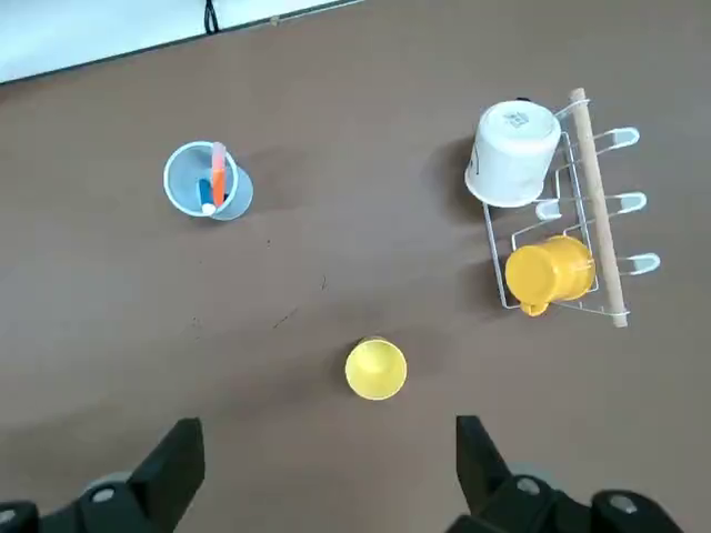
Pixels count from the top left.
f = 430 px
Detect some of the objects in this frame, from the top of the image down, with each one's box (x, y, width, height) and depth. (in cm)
1. white wire mug rack: [482, 89, 179, 239], 59.9 cm
2. white mug: [465, 100, 96, 108], 44.4 cm
3. light blue cup: [163, 141, 90, 80], 53.7 cm
4. orange marker: [212, 142, 14, 66], 50.1 cm
5. blue marker: [198, 179, 19, 36], 49.8 cm
6. yellow cup: [505, 235, 90, 81], 45.4 cm
7. yellow cup: [346, 338, 61, 63], 57.8 cm

